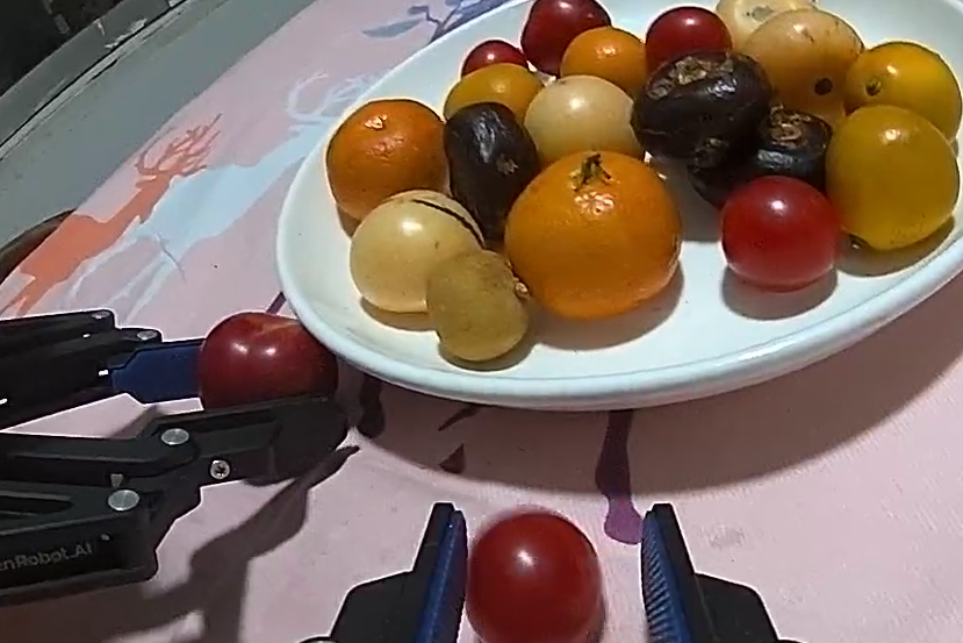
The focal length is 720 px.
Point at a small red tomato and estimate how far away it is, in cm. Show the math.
Position in the image: (778, 227)
Endpoints: (781, 177), (781, 291)
Size in pixels = 291 - 177 = 114 px
True size ~ 2.8 cm
Distance from the camera = focal length * true size / size in pixels = 720 * 2.8 / 114 = 17.7 cm
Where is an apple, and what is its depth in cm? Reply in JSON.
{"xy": [256, 357], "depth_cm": 17.9}
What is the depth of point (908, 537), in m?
0.133
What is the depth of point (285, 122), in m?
0.374
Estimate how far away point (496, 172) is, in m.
0.206
